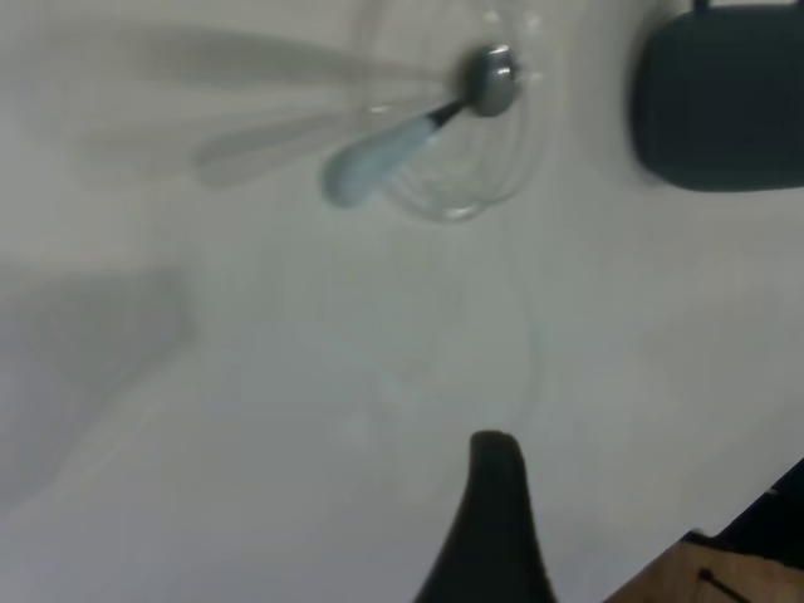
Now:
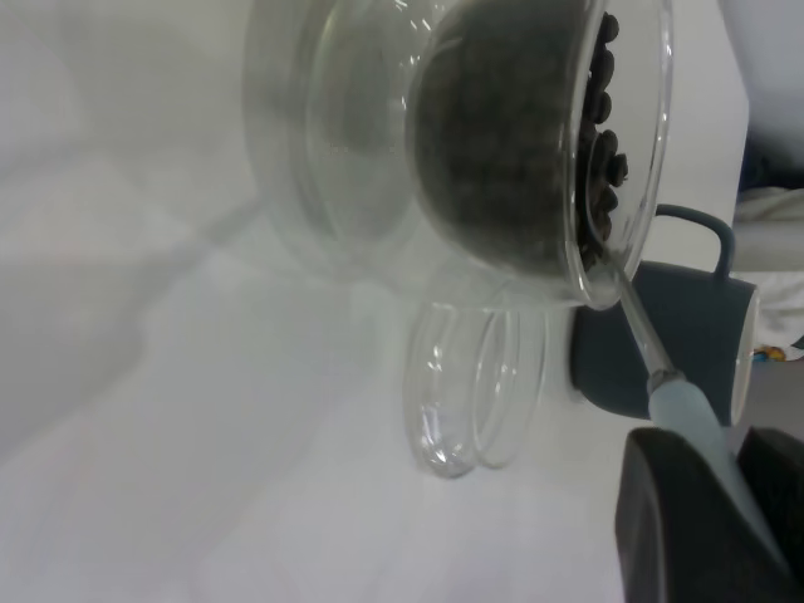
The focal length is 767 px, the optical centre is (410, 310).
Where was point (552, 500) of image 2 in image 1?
[630, 291]
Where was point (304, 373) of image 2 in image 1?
[219, 73]
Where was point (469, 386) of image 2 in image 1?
[477, 133]
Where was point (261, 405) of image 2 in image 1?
[163, 99]
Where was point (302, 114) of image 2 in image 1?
out of view
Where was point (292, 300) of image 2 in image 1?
out of view
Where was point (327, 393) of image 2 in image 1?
[259, 103]
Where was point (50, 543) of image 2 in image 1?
out of view
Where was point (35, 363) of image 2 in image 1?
out of view
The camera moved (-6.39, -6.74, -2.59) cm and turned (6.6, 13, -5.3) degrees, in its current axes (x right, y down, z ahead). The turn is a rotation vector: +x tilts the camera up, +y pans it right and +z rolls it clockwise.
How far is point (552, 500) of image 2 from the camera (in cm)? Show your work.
Match in image 1: (630, 291)
Lens distortion: small
Corrected for the turn = (630, 291) rotated by (-6.6, -13, 5.3) degrees = (448, 391)
Disparity in y = 391 − 500 = -109 px
Pixels from centre = 391 − 310 = 81 px
Depth = (focal length × move down − pixels from centre × move ahead) / disparity = (767 × (-6.74) − 81 × (-2.59)) / (-109) = (-5169.58 − (-209.79)) / (-109) = -4959.79 / (-109) = 45.5 cm
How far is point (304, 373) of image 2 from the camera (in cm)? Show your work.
Match in image 1: (219, 73)
Lens distortion: small
Corrected for the turn = (219, 73) rotated by (-6.6, -13, 5.3) degrees = (50, 126)
Disparity in x = 50 − 304 = -254 px
Pixels from centre = 50 − 410 = -360 px
Depth = (focal length × move right − pixels from centre × move ahead) / disparity = (767 × (-6.39) − (-360) × (-2.59)) / (-254) = (-4901.13 − 932.4) / (-254) = -5833.53 / (-254) = 23.0 cm
